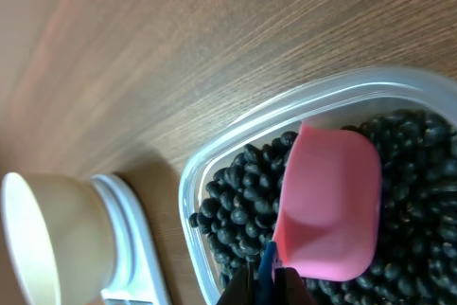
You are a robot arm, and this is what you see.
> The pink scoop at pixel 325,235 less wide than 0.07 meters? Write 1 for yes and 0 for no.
1
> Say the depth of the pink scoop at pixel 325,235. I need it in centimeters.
12 centimeters
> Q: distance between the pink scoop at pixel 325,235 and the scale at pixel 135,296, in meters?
0.32 meters
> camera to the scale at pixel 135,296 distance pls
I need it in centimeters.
36 centimeters
